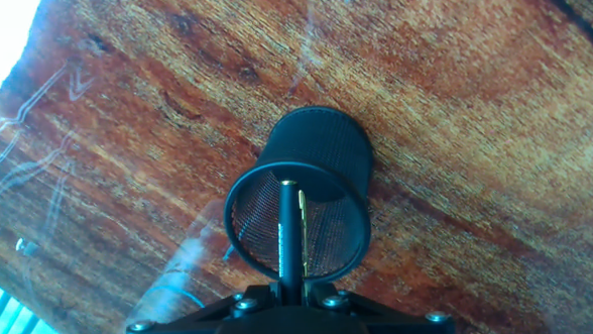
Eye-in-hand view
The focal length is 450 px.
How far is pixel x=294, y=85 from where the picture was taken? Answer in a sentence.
The camera is separated from pixel x=294, y=85 by 33.2 cm.
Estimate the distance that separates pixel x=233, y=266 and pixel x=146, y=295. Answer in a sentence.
The straight-line distance between pixel x=233, y=266 and pixel x=146, y=295 is 11.0 cm.
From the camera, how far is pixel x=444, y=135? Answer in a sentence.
Pixel x=444, y=135 sits 32.7 cm from the camera.
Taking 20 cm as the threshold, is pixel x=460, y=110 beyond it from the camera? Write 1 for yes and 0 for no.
1
